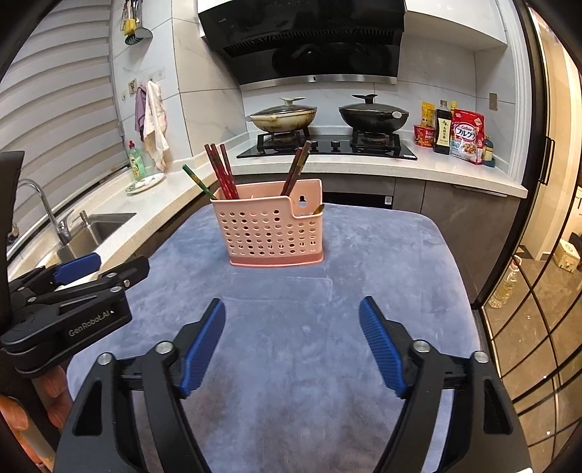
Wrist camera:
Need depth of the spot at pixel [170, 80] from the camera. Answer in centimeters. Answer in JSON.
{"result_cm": 64.5}
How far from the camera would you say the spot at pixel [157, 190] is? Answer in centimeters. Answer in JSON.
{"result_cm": 72.9}
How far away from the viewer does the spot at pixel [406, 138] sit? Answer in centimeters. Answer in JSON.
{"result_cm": 106.9}
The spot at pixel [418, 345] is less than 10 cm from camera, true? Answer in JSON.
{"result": true}
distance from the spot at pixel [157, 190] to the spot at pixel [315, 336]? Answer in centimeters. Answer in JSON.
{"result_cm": 76.9}
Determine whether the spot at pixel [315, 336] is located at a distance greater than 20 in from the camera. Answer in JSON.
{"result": false}
